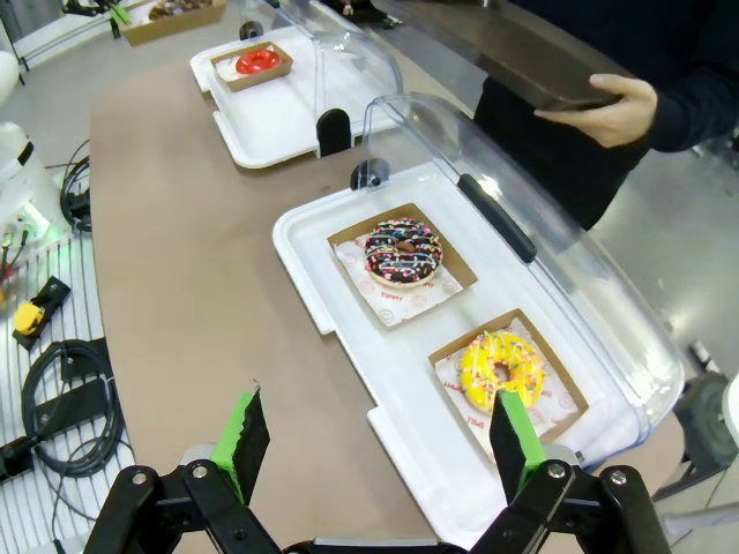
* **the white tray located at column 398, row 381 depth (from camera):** 17.3 in.
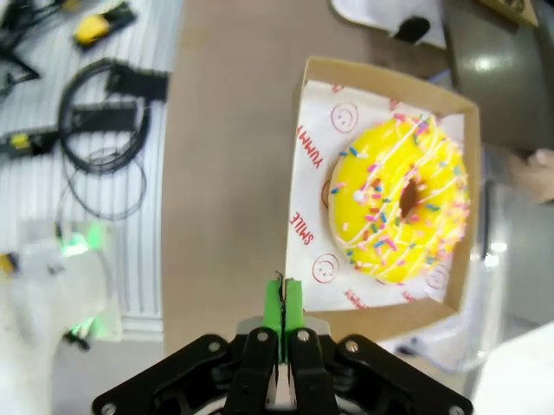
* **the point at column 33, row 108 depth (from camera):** 19.8 in.
